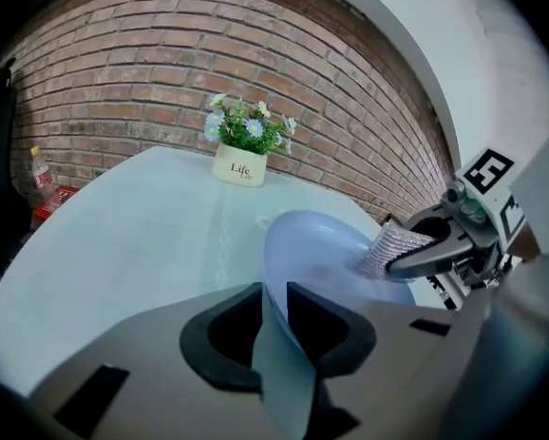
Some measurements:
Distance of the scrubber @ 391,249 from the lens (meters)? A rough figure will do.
0.14 meters
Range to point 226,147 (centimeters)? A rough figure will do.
26 centimeters
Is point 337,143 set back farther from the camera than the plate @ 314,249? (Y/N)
Y
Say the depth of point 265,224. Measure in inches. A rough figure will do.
9 inches
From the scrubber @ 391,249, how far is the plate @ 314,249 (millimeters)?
105 millimeters
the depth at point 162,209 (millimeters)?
167 millimeters
